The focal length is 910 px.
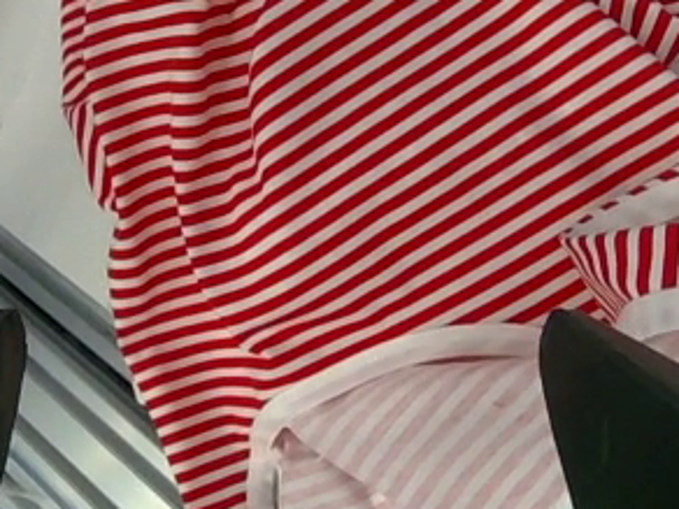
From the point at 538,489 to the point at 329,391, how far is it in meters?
0.092

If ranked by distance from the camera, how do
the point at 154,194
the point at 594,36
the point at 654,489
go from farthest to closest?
the point at 154,194
the point at 594,36
the point at 654,489

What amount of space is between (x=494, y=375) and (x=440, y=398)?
0.077 feet

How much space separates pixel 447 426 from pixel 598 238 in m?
0.097

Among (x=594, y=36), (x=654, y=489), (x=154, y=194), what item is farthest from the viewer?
(x=154, y=194)

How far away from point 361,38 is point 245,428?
181 millimetres

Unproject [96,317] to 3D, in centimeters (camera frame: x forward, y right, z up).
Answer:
(48.4, -13.0, -3.3)

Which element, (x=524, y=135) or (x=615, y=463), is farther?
(x=524, y=135)

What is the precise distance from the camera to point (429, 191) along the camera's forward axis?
0.364m

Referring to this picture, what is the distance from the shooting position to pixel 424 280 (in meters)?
0.371

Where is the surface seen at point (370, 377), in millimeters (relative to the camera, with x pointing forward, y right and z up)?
(382, 13, -51)

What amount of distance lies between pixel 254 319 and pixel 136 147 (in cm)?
9.5

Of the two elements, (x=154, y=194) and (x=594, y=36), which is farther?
(x=154, y=194)

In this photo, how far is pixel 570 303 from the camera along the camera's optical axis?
355 millimetres

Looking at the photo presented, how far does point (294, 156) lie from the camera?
36.9cm

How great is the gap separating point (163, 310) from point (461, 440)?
15.1 cm

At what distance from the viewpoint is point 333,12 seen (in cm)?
36.1

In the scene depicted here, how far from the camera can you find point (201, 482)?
0.414m

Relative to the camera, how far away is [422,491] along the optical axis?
1.223 ft

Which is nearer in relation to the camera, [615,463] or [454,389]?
[615,463]

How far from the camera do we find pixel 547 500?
360mm

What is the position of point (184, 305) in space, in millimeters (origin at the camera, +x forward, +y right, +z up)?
(417, -71, -23)

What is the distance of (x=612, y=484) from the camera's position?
12.3 centimetres
